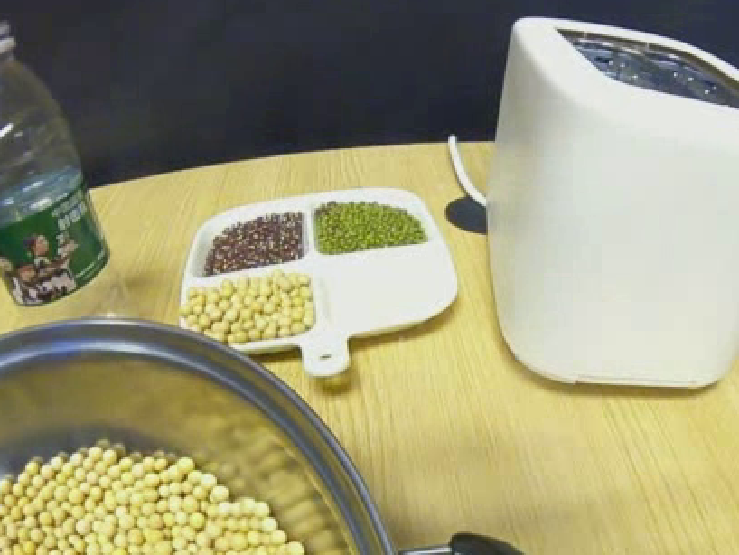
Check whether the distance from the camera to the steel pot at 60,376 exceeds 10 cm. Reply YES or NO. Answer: YES
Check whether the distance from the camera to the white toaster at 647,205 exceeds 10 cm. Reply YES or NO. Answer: YES
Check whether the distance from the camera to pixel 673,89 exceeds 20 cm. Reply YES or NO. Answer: YES
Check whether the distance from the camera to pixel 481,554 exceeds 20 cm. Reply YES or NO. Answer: NO
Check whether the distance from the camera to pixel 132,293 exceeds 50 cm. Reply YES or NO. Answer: NO
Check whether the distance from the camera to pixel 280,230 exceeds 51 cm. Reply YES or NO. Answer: NO
